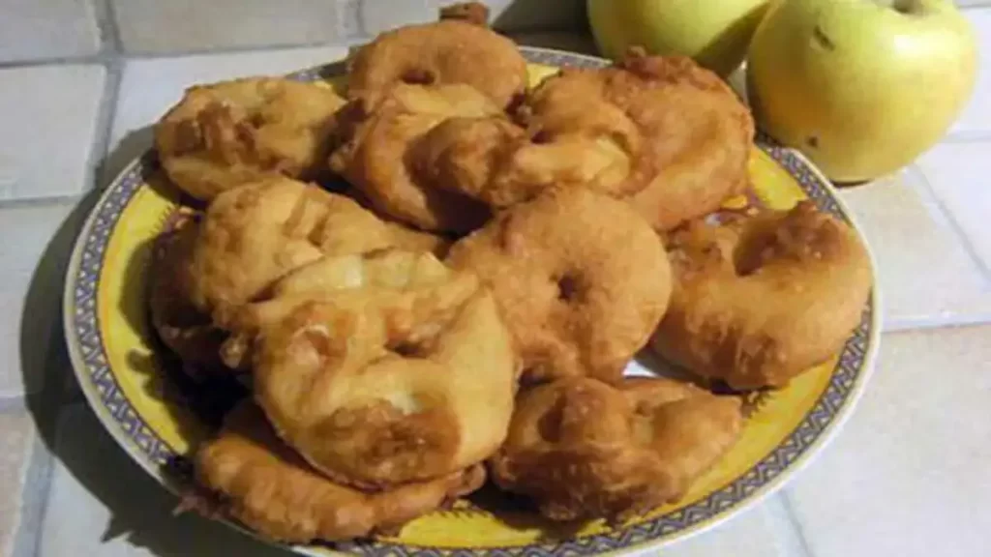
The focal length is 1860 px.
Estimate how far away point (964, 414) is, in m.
0.637
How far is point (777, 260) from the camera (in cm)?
60.6
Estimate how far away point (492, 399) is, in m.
0.542
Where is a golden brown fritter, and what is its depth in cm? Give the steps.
Position in the image: (306, 492)
Edges: (195, 465), (472, 490)
Size in the image = √((472 - 195)² + (490 - 465)²) = 278 px
Real size ≈ 8.0 cm
Depth = focal length × real size / size in the image = 1860 × 8.0 / 278 = 53.5 cm
